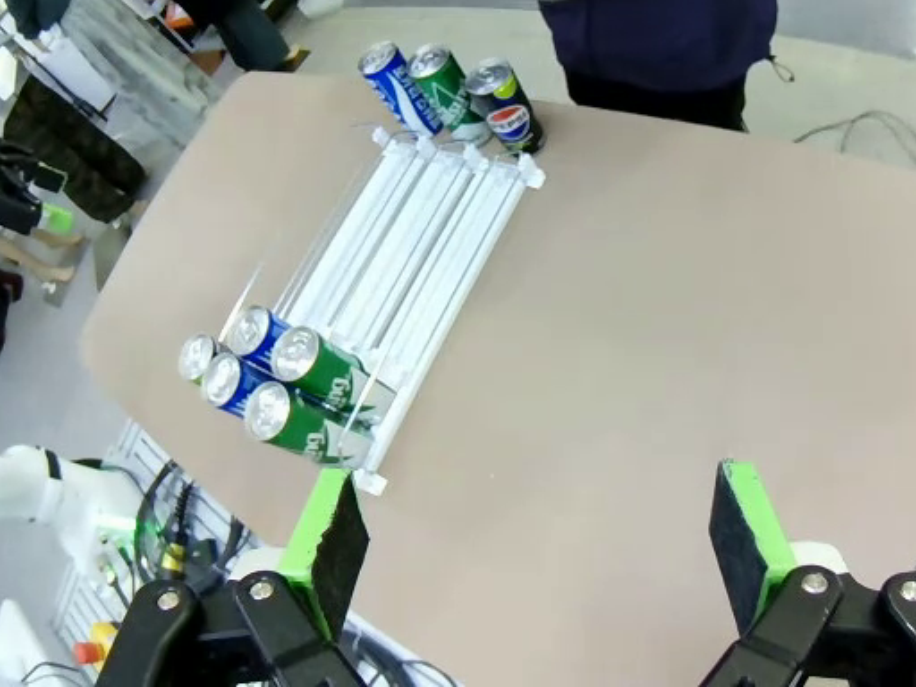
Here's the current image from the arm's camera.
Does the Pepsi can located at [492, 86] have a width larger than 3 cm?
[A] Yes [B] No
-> [A] Yes
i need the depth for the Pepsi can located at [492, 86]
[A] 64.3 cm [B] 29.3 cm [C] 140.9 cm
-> [A] 64.3 cm
